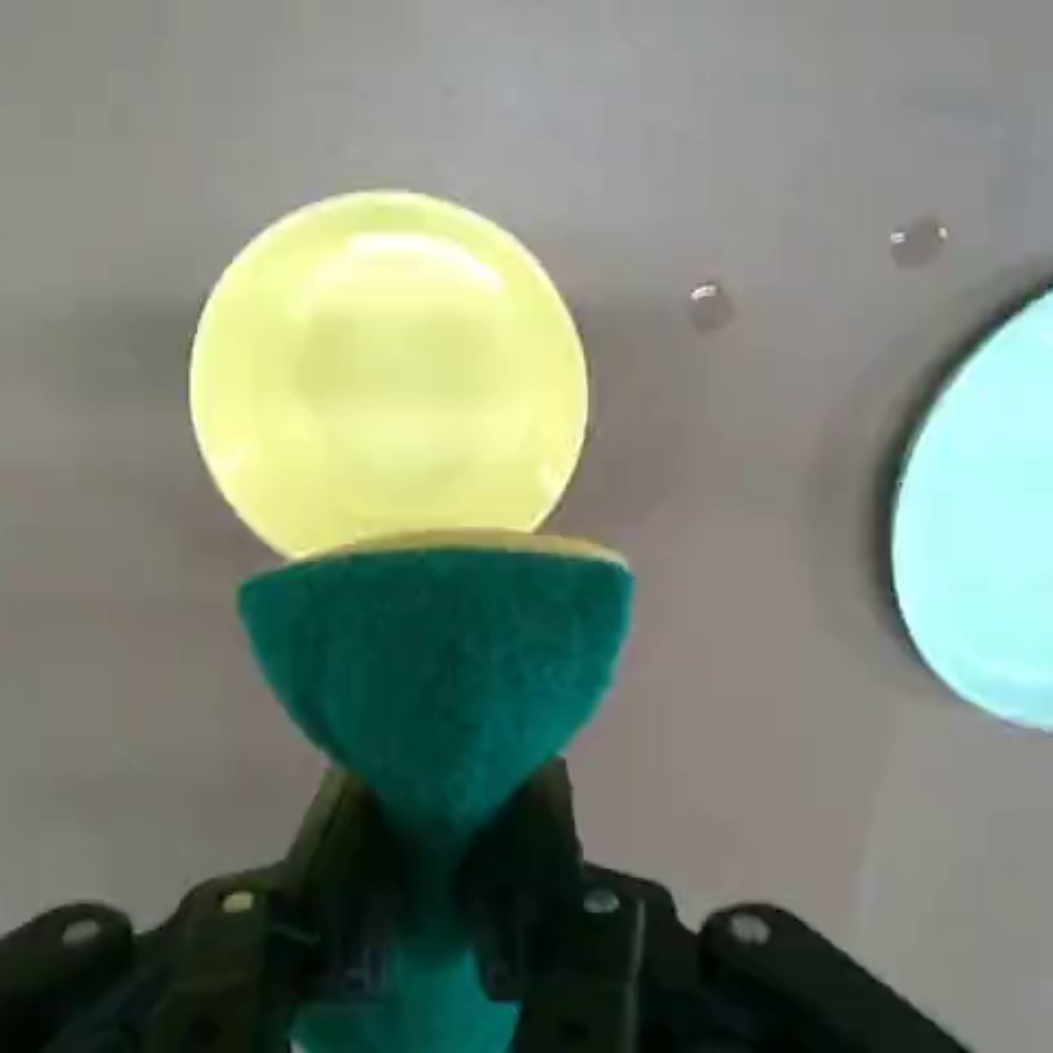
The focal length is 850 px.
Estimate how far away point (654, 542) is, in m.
0.323
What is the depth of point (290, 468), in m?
0.289
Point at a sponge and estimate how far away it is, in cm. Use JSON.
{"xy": [439, 659], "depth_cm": 12.1}
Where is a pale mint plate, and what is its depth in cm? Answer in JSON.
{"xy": [1045, 536], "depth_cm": 32.4}
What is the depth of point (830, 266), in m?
0.291
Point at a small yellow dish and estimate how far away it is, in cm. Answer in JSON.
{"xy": [391, 385], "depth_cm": 29.3}
